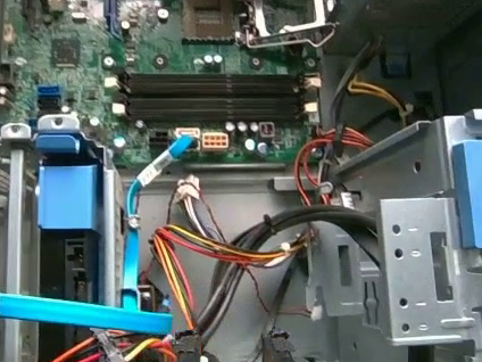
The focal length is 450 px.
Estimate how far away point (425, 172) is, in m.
0.22
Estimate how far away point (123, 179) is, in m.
0.34
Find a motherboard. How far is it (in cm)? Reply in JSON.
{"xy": [157, 24], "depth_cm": 35.5}
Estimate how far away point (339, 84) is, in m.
0.35
